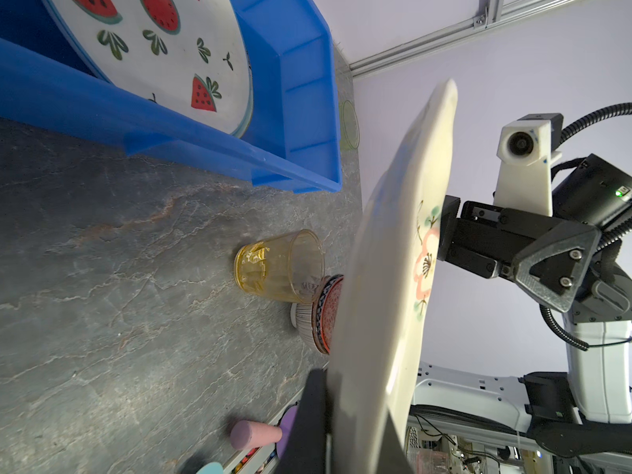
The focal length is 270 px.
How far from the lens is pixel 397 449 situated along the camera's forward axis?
0.197ft

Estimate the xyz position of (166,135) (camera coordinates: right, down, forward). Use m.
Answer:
(-0.094, -0.061, 0.179)

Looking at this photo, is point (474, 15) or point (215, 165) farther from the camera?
point (474, 15)

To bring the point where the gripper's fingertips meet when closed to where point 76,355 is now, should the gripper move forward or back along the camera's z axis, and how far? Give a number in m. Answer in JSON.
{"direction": "forward", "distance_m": 0.115}

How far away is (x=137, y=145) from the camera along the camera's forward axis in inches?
8.70

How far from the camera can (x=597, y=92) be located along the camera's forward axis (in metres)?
0.57

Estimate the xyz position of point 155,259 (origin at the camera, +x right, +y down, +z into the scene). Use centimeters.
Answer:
(-14.8, 1.9, 26.2)

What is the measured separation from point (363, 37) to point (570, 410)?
87.1cm

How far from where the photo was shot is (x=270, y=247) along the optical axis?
12.26 inches

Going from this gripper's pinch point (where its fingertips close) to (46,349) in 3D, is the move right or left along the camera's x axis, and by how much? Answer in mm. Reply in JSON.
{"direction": "left", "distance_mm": 188}

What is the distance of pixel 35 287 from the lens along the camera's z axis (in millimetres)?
195

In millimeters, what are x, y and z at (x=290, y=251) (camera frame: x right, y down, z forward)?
(-26, 14, 295)

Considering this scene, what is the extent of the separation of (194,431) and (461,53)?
3.093 ft

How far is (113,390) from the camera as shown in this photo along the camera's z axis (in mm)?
228

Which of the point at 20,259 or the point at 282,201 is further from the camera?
the point at 282,201

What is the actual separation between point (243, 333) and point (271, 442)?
0.14 meters

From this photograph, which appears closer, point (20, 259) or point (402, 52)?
point (20, 259)

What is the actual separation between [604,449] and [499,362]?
32.4cm

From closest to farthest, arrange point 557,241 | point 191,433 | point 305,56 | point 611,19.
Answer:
point 557,241
point 191,433
point 305,56
point 611,19

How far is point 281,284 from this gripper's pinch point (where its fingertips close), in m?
0.20

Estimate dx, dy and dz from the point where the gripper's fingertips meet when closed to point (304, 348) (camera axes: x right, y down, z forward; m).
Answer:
(-0.024, 0.131, 0.373)

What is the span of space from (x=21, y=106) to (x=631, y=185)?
0.46 metres

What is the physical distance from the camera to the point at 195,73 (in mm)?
276

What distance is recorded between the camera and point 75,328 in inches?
8.29

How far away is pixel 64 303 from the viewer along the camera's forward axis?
20.6 centimetres

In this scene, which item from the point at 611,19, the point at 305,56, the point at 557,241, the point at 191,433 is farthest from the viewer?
the point at 611,19

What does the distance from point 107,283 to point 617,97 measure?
0.99 meters
